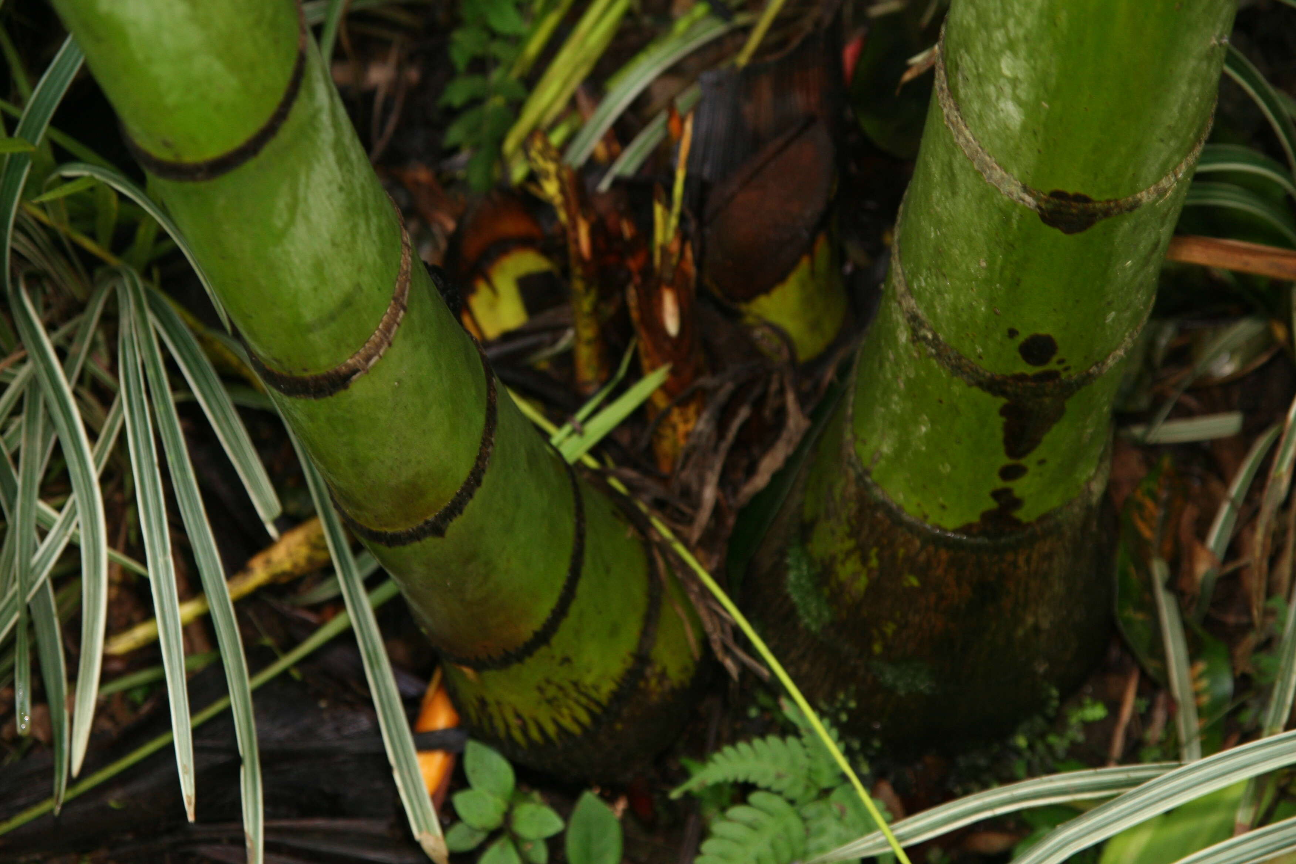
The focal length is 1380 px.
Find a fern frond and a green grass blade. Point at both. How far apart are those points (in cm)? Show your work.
Fern frond: pixel (760, 768), depth ≈ 53.1 cm
Green grass blade: pixel (157, 540), depth ≈ 55.0 cm
Offset in the image plane ≈ 25.5 cm
Depth offset = 55.0 - 53.1 = 1.9 cm
Total distance = sqrt(offset in the image plane^2 + depth offset^2) = sqrt(25.5^2 + 1.9^2) = 25.6 cm
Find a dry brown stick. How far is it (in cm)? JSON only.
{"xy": [244, 582], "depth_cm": 63.0}
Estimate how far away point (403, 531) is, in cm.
44.0
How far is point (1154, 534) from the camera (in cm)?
60.5
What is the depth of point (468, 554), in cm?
45.6
